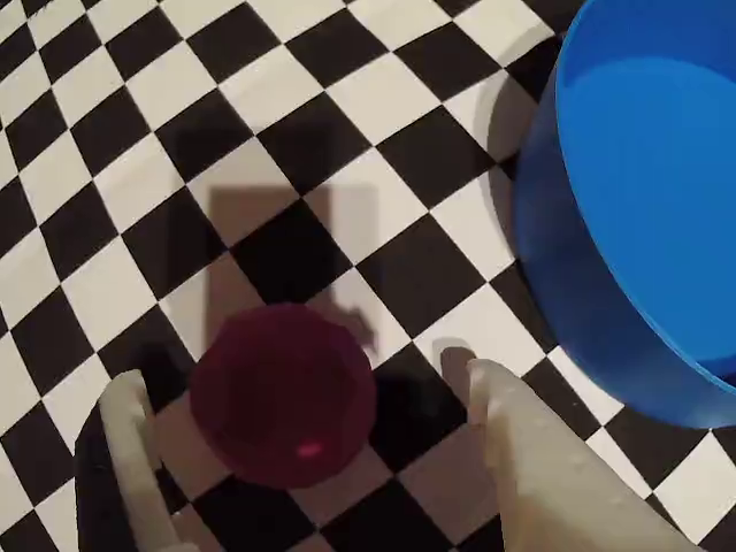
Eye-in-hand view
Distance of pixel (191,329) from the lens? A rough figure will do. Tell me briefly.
Depth: 130 mm.
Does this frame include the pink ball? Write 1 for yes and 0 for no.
1
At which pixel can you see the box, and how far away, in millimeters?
(644,219), 140 mm
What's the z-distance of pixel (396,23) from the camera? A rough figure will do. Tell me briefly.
Somewhere near 154 mm.
